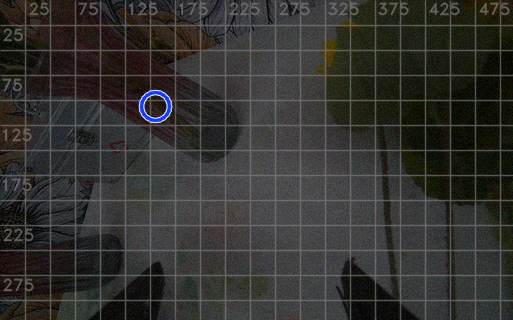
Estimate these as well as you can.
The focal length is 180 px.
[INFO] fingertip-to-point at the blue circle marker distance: 186 mm
